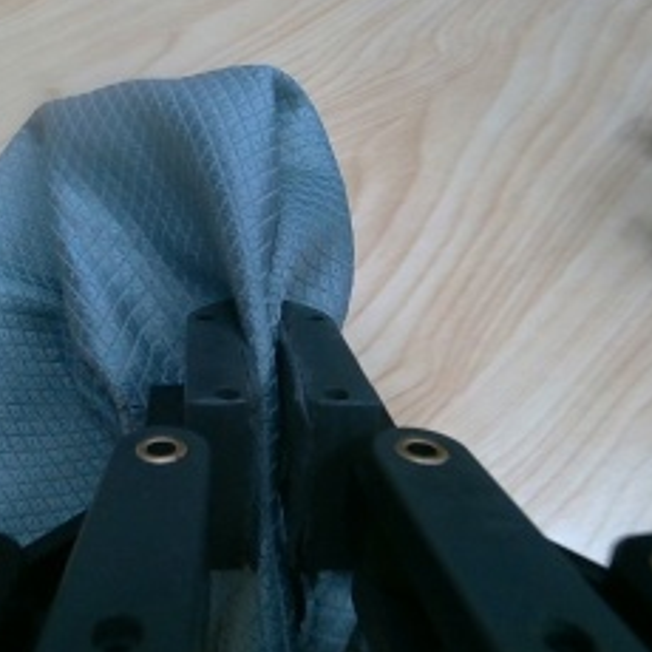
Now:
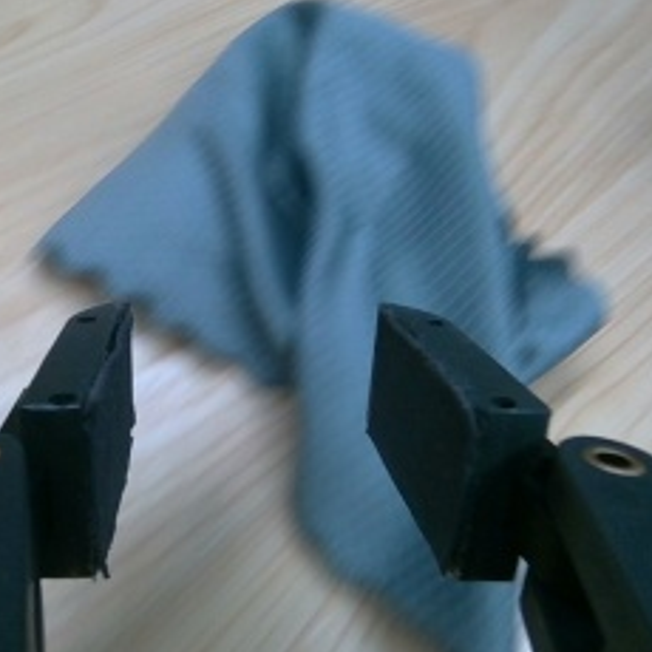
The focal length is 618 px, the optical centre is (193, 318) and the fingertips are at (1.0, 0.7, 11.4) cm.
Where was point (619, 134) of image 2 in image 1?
[564, 219]
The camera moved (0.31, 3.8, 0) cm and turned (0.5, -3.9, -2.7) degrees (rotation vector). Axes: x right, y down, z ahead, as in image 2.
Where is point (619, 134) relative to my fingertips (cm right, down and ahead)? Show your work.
In image 1: (564, 219)
Lens distortion: small
Without the rotation = (564, 219) rotated by (-0.5, 3.9, 2.7) degrees = (628, 240)
Disparity in y = 240 − 134 = 106 px
Pixels from centre = 240 − 318 = -78 px
Depth = (focal length × move down − pixels from centre × move ahead) ÷ disparity = (618 × 3.8 − (-78) × 0) ÷ 106 = (2348.4 − 0) ÷ 106 = 2348.4 ÷ 106 = 22.2 cm
Right of the camera ≈ 15.5 cm
Down from the camera ≈ -6.7 cm
From the fingertips = (right, down, depth) − fingertips = (15.5, -6.7, 22.2) − (1.0, 0.7, 11.4) = (14.5, -7.4, 10.8) cm
Between the fingers? no
